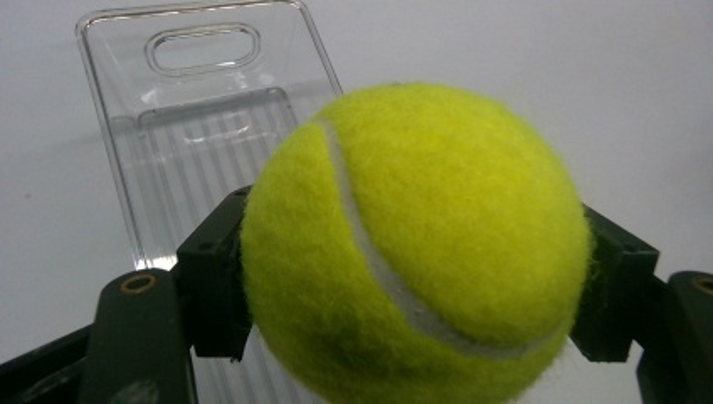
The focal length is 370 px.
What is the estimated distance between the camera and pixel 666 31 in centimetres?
38.6

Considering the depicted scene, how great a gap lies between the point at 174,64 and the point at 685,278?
0.875ft

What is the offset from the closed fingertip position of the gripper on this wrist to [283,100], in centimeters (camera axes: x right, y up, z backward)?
(-5.9, 7.5, -13.4)

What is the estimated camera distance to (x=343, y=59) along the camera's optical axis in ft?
0.89

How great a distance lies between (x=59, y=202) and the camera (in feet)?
0.65

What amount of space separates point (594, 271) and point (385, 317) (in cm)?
5.4

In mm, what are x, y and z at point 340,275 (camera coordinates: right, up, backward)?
(-2, -11, -54)

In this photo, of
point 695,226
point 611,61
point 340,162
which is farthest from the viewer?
point 611,61

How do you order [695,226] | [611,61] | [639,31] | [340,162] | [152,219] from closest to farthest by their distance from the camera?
1. [340,162]
2. [152,219]
3. [695,226]
4. [611,61]
5. [639,31]

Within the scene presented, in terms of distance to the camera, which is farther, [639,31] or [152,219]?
[639,31]

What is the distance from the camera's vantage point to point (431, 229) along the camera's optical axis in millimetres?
53

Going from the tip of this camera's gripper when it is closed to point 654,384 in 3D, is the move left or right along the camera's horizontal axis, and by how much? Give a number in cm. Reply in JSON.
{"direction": "right", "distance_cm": 4.6}

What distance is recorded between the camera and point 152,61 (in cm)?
23.3

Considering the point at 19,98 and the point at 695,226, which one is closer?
the point at 19,98

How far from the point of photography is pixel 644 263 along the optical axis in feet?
0.23

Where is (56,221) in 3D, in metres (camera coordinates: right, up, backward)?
(-0.160, -0.011, -0.194)

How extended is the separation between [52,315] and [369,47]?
259mm

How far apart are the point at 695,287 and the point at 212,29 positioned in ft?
0.89

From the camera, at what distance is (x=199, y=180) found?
0.709 feet

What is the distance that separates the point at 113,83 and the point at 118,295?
8.26 inches

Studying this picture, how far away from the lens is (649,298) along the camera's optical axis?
0.07 metres

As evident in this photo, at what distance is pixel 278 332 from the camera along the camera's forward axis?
2.40 inches

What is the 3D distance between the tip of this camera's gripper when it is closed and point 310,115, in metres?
0.16

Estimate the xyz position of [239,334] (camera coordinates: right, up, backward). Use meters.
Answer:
(-0.025, -0.028, -0.078)

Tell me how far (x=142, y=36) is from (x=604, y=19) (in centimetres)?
42.1

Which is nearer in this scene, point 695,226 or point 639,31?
point 695,226

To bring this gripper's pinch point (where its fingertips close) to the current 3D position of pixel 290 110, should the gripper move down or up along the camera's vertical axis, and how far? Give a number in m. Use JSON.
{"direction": "up", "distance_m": 0.068}
